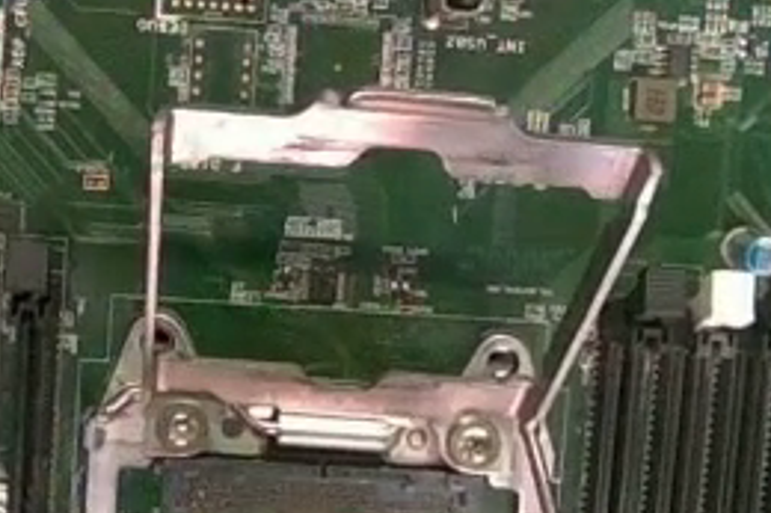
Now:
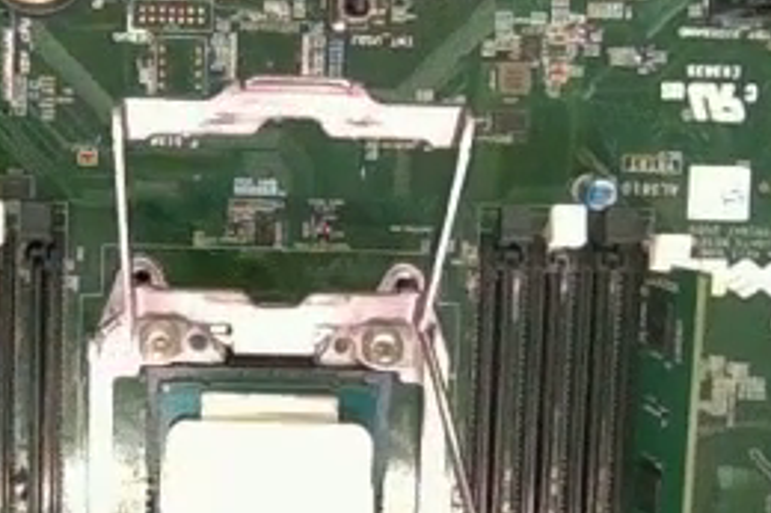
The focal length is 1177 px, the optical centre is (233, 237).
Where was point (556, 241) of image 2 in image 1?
[713, 318]
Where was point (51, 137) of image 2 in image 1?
[49, 153]
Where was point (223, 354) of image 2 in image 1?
[265, 445]
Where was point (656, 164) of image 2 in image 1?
out of view
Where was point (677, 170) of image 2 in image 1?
out of view
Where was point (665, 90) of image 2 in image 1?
out of view
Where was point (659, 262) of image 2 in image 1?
out of view
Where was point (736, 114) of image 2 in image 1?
out of view
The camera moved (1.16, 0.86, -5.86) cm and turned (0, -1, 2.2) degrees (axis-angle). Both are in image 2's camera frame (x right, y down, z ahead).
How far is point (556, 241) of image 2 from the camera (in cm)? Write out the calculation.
Match in image 1: (713, 318)
Lens distortion: small
With the camera's turn undone = (713, 318) rotated by (0, 1, -2.2) degrees = (740, 300)
Shift in x = 740 - 556 = 184 px
Pixels from centre = 740 - 233 = 507 px
Depth = (focal length × move right - pixels from centre × move ahead) / shift = (1177 × 1.16 - 507 × (-5.86)) / 184 = (1365.32 - (-2971.02)) / 184 = 4336.34 / 184 = 23.6 cm
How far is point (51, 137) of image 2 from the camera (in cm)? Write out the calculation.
Match in image 1: (49, 153)
Lens distortion: small
With the camera's turn undone = (49, 153) rotated by (0, 1, -2.2) degrees = (67, 160)
Shift in y = 160 - 137 = 23 px
Pixels from centre = 160 - 237 = -77 px
Depth = (focal length × move down - pixels from centre × move ahead) / shift = (1177 × 0.86 - (-77) × (-5.86)) / 23 = (1012.22 - 451.22) / 23 = 561 / 23 = 24.4 cm
